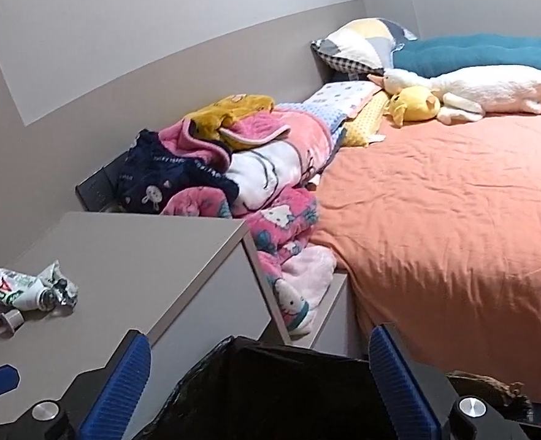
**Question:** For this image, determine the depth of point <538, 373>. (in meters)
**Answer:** Somewhere near 0.650 m.

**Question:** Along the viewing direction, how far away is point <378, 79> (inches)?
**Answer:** I'd say 63.7 in.

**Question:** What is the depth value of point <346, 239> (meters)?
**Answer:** 0.879 m from the camera.

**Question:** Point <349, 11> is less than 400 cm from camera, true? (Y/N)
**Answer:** Y

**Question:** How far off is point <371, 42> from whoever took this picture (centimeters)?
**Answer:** I'd say 171.5 cm.

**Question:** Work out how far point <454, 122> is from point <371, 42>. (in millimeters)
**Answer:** That's roughly 721 mm.

